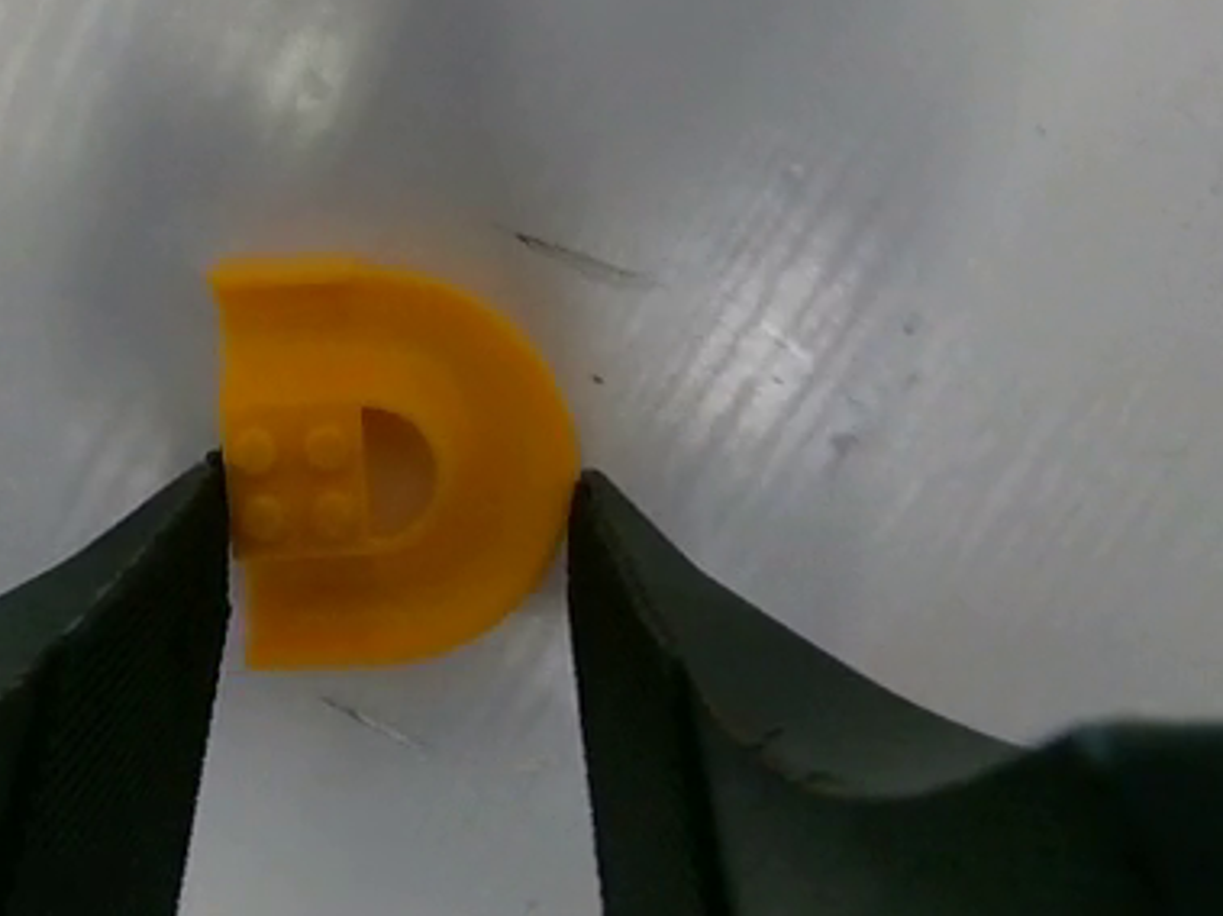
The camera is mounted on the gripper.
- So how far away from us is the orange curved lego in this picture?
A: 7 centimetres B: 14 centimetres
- B
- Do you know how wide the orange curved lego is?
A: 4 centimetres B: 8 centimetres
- A
